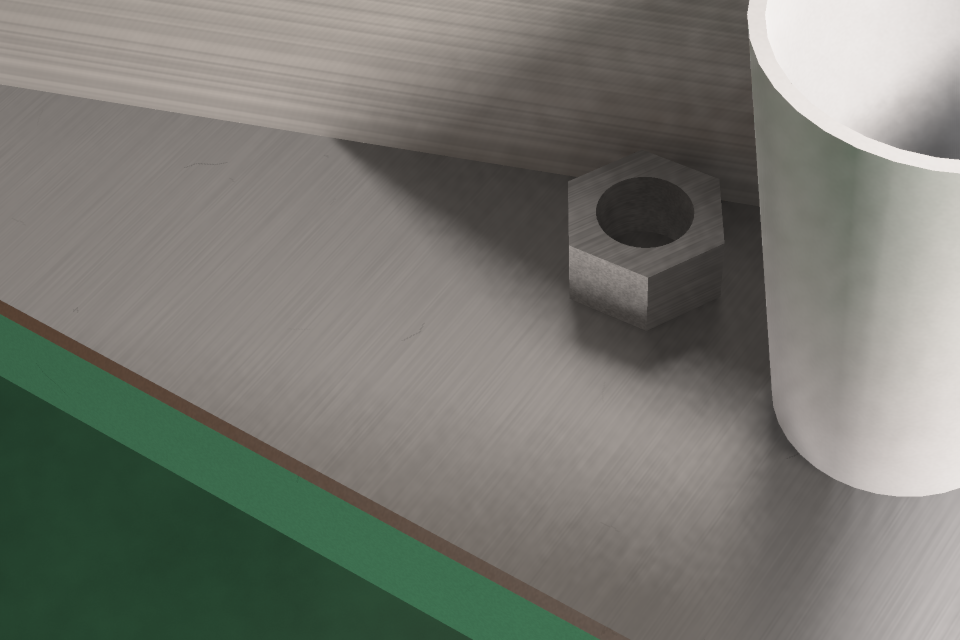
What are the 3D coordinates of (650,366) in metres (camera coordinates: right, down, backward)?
(0.035, 0.010, -0.428)

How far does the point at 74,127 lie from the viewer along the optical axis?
0.482 meters

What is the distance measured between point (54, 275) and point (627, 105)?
130 millimetres

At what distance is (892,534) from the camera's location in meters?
0.399

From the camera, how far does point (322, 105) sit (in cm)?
46.9

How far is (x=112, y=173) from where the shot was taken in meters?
0.472

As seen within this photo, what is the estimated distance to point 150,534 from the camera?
118.8cm

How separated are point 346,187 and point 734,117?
0.089 meters

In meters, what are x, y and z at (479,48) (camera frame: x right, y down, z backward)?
(0.000, -0.058, -0.443)

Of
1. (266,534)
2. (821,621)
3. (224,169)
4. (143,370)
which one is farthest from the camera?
(266,534)

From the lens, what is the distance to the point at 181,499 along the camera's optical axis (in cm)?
120.3

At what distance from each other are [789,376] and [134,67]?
17.4 cm

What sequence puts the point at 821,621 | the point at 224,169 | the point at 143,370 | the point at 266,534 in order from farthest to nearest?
the point at 266,534, the point at 224,169, the point at 143,370, the point at 821,621

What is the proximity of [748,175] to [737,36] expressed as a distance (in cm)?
3.9

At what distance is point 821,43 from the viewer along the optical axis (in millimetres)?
379

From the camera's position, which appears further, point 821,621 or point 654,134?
point 654,134

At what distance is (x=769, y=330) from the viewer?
40.0cm

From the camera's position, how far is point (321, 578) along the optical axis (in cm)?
116.3

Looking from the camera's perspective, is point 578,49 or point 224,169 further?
point 224,169

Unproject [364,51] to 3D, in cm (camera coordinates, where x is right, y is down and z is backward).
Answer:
(-2.5, -5.9, -45.3)

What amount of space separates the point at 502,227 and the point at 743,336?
60 millimetres

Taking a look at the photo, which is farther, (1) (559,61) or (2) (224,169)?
(2) (224,169)

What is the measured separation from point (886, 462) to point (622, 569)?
0.178ft
